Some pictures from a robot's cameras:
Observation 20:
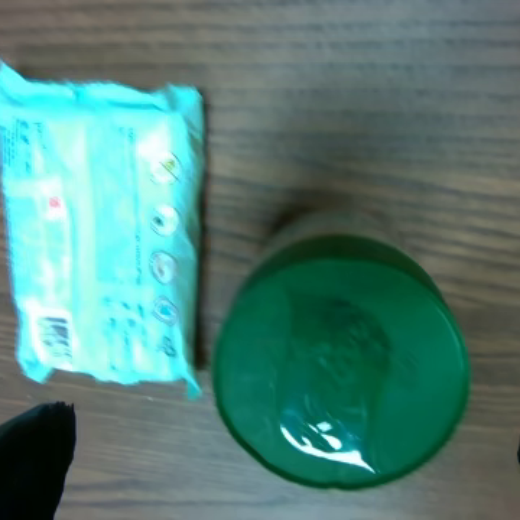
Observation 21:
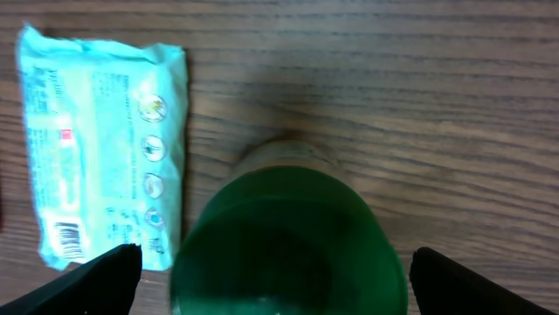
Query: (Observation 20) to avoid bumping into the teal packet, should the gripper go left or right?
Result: right
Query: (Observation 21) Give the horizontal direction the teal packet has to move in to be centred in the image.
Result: right
